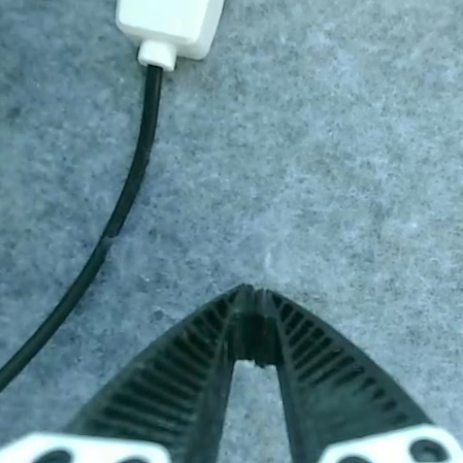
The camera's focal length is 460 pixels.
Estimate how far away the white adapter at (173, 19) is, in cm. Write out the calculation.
Physical size ~ 3.2 cm
Endpoints: (117, 19), (219, 19)
Size in the image = 219 - 117 = 102 px
Depth = focal length * physical size / size in the image = 460 * 3.2 / 102 = 14.4 cm
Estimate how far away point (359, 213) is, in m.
0.153
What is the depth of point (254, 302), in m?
0.120
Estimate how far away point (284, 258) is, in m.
0.151
